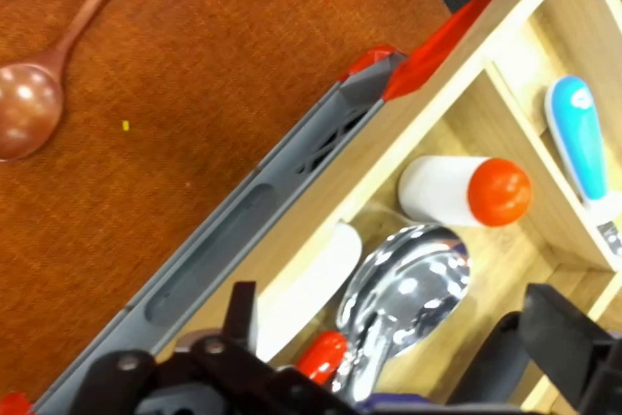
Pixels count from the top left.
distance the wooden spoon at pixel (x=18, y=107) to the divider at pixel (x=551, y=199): 30 cm
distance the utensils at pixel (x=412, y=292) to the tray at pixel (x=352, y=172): 7 cm
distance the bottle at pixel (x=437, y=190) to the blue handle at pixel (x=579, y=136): 10 cm
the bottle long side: 6 cm
